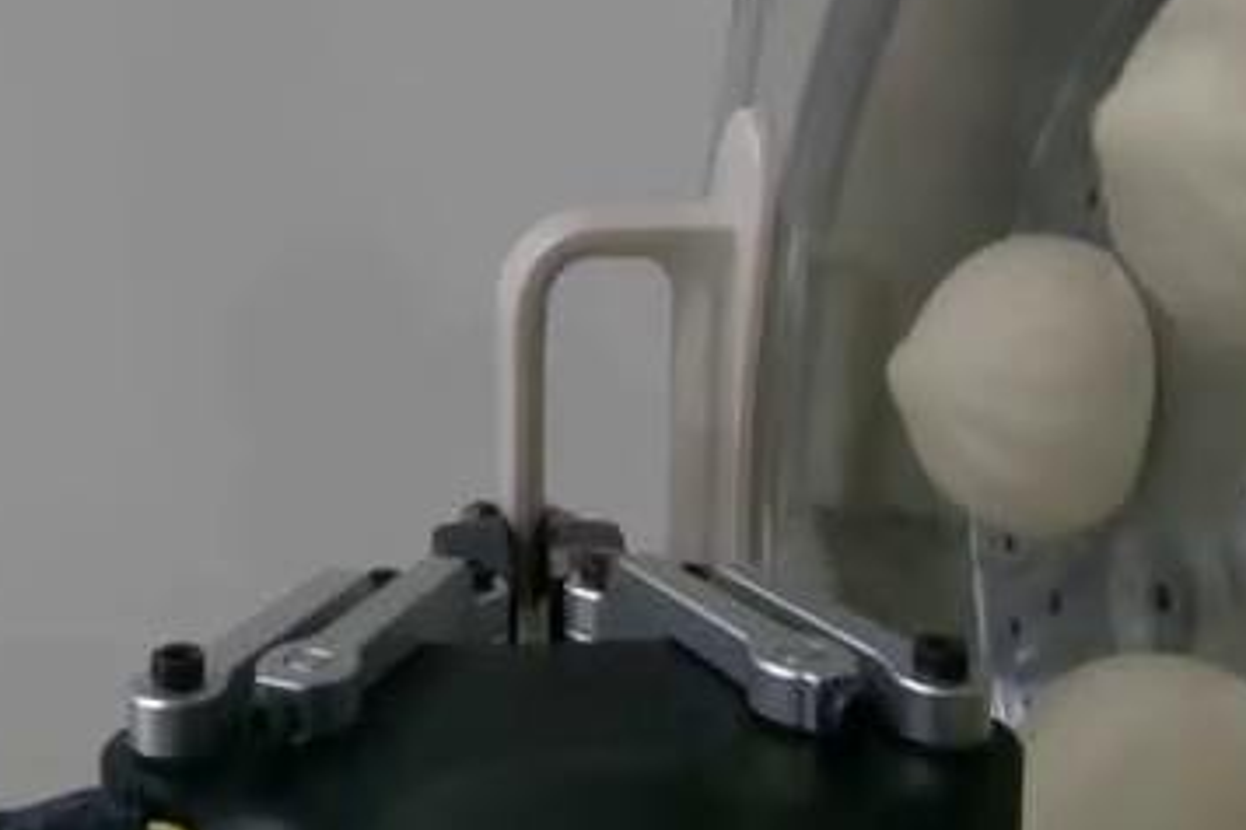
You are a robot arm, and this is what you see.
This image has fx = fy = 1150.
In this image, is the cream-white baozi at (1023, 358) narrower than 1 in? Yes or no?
no
